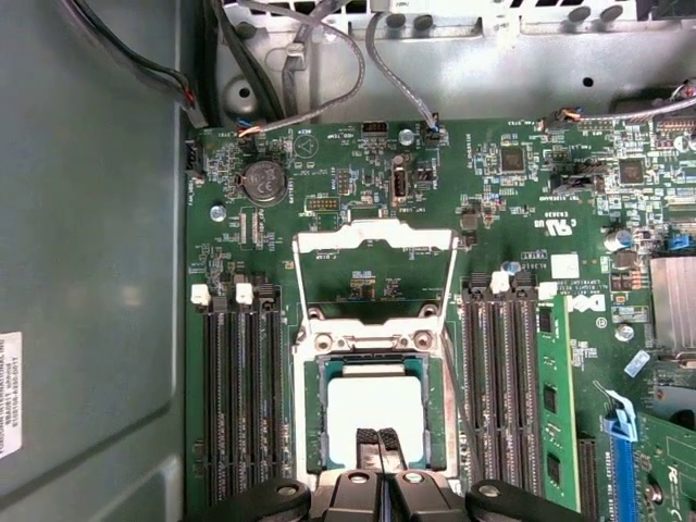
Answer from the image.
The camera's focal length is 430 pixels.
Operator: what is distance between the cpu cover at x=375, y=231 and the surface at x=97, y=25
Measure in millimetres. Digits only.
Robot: 110
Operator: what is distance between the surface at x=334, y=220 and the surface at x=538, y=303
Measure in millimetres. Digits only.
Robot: 103
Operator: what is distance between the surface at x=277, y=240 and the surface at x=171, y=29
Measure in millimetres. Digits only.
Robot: 114
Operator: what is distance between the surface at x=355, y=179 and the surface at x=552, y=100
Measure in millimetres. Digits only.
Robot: 117
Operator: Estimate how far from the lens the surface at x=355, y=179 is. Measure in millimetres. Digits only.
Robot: 213
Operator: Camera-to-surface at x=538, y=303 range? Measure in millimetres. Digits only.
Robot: 195
